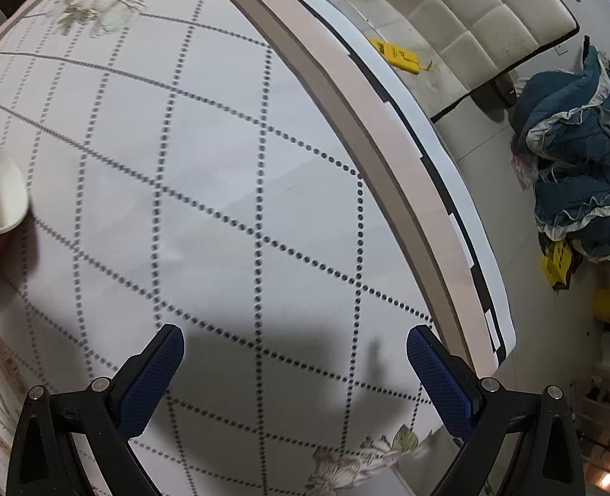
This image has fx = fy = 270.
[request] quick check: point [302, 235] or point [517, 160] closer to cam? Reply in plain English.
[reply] point [302, 235]
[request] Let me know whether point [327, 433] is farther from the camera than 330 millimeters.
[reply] nope
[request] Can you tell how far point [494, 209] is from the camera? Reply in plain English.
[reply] About 1033 millimeters.
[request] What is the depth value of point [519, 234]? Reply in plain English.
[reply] Point [519, 234] sits about 1082 millimeters away.
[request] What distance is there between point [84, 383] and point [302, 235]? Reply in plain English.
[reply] About 176 millimeters, straight-line.
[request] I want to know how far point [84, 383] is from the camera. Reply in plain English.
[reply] 115 millimeters or so.
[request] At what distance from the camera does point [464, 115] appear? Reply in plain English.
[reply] Roughly 985 millimeters from the viewpoint.
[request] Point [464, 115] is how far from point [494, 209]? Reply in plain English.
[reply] Estimated: 464 millimeters.
